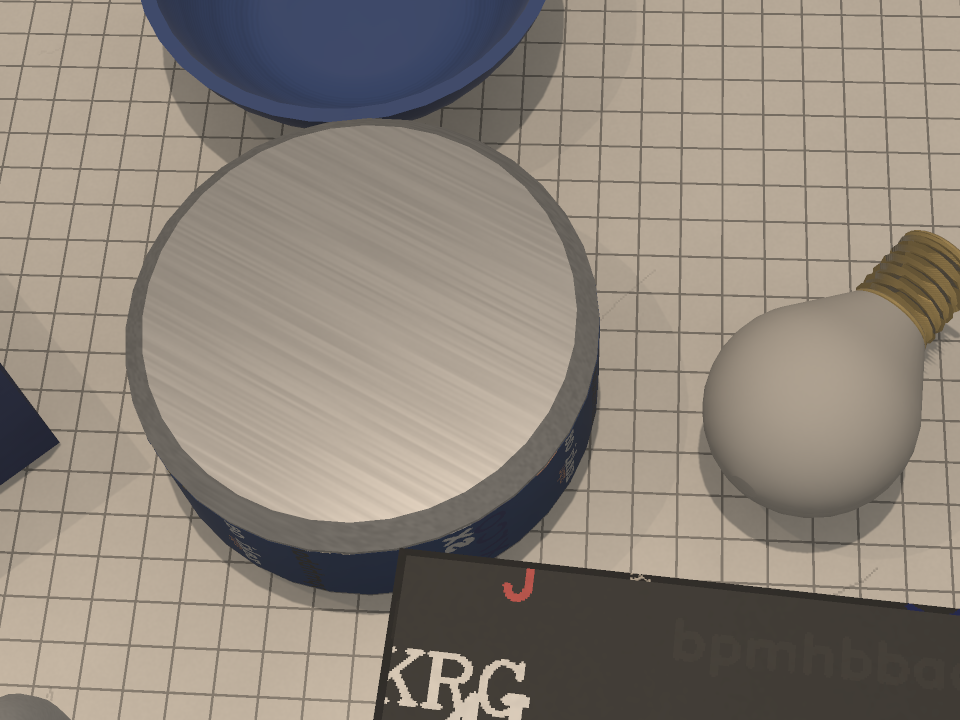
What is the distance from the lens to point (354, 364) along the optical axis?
0.287m

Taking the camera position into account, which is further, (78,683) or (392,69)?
(392,69)

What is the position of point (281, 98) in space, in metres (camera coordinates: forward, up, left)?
(0.339, 0.054, 0.041)

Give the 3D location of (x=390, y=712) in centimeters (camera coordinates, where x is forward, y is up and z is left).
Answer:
(13.1, -2.8, 0.7)

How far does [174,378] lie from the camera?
0.288 metres

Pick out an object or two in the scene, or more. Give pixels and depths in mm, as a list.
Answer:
- bulb (832, 386): 277 mm

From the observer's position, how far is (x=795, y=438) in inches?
10.95

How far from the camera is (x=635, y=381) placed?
12.62 inches

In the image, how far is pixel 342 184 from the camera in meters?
0.301

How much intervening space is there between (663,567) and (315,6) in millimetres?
142

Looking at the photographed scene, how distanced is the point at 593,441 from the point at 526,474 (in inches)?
1.51

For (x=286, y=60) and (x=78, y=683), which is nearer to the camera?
(x=78, y=683)

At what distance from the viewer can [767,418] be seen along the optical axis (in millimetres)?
280

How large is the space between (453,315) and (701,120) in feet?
0.278

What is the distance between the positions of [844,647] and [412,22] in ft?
0.800

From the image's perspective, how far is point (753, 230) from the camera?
33.2 cm

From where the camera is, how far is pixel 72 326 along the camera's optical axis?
1.090 feet

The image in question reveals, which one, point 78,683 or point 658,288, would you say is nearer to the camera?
point 78,683
